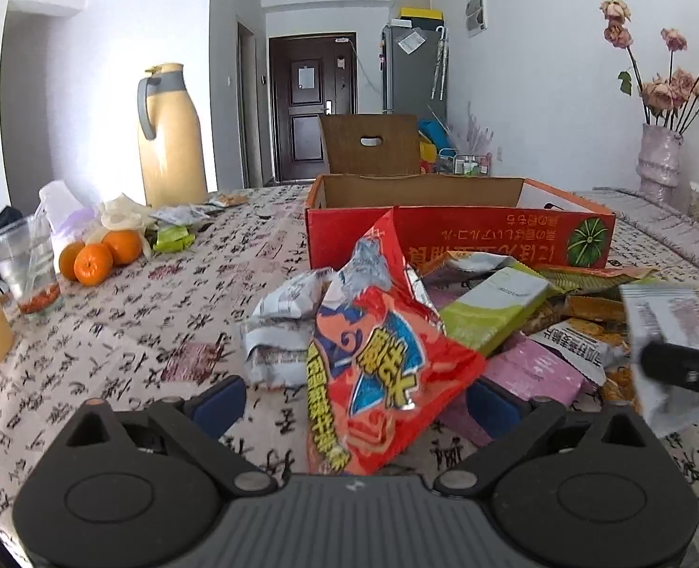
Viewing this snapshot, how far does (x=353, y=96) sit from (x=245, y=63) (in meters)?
1.588

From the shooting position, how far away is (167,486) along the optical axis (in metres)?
0.051

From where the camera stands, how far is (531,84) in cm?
139.0

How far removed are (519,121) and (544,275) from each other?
69.82 inches

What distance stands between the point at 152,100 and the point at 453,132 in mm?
2699

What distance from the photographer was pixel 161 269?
0.385 meters

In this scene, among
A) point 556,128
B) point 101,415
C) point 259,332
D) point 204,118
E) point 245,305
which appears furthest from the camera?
point 204,118

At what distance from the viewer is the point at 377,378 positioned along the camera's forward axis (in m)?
0.145

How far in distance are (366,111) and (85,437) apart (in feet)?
16.337

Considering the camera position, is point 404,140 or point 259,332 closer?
point 259,332

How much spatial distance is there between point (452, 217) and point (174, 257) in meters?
0.339

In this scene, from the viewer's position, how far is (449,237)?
0.304 metres

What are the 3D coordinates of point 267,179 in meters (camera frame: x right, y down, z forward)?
(-1.069, -1.370, 4.388)

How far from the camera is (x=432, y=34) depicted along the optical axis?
2518mm

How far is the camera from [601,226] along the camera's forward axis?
0.989 feet

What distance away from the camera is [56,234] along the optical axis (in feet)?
1.222

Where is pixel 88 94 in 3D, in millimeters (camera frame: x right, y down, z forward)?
(-2367, -1727, 2173)

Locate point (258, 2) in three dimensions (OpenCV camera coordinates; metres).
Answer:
(-1.171, -3.564, 3.287)

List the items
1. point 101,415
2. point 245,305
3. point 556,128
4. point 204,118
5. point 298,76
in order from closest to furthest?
1. point 101,415
2. point 245,305
3. point 556,128
4. point 204,118
5. point 298,76

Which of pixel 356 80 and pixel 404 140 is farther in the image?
pixel 356 80

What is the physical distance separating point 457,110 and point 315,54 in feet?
8.604

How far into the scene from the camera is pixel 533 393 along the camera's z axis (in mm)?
169

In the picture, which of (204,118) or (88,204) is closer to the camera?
(204,118)
